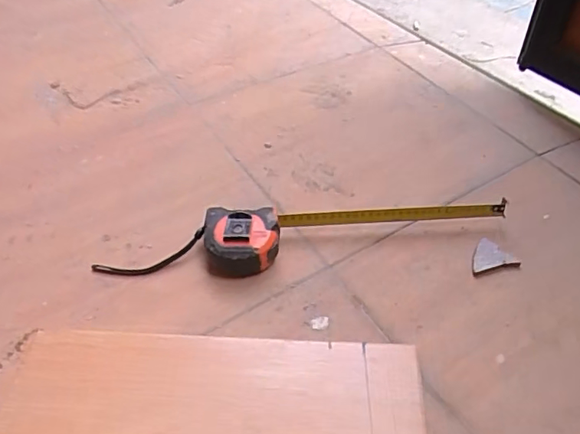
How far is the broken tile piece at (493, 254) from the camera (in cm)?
65.6
